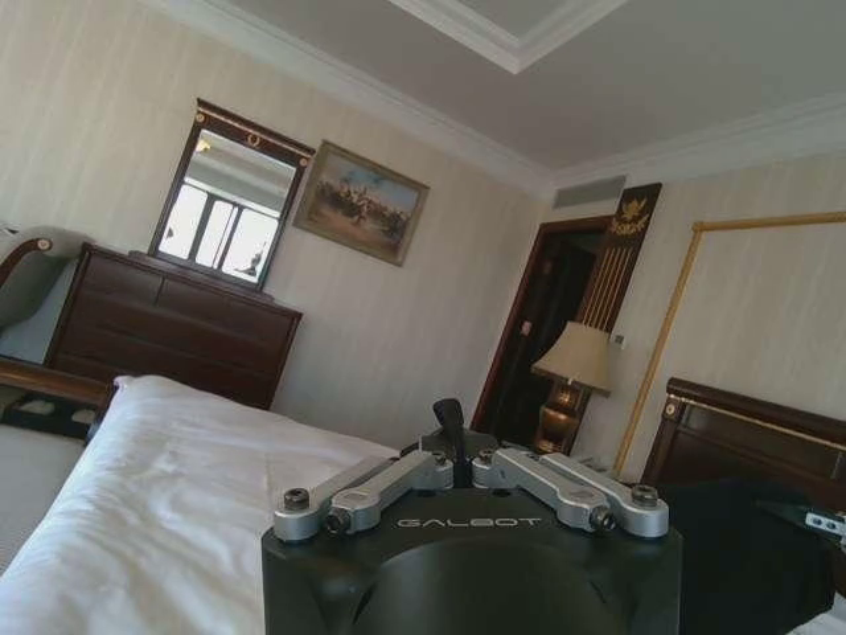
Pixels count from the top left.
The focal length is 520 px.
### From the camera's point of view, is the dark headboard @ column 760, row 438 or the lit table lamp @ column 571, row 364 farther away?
the lit table lamp

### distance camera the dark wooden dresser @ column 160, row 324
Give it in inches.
109.4 inches

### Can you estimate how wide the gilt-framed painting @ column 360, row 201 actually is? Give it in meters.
0.807 meters

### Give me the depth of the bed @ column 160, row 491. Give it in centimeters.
88.0 centimeters

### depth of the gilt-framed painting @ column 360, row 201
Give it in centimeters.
354.4 centimeters

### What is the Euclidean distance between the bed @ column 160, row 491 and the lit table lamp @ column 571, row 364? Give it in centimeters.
213.4 centimeters

